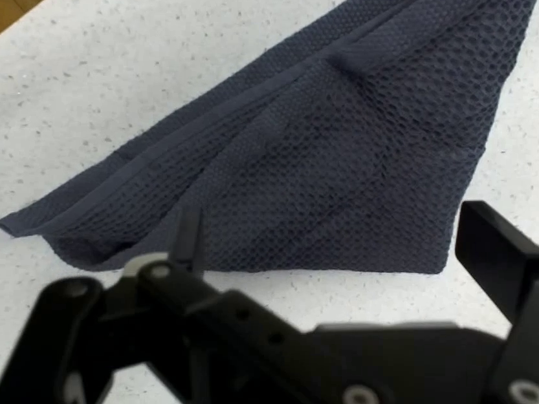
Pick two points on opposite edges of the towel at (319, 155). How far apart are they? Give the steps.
Actual size ≈ 15.6 cm
Edge pixels: (257, 58), (393, 272)
Size in the image = √((393 - 257)² + (272 - 58)²) = 254 px
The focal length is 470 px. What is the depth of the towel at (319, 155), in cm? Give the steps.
Depth = focal length · actual size / size in the image = 470 · 15.6 / 254 = 28.9 cm
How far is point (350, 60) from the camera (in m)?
0.241
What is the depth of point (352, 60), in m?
0.241
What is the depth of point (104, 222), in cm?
25.3
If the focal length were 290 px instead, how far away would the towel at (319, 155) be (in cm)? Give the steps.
Depth = focal length · actual size / size in the image = 290 · 15.6 / 254 = 17.8 cm
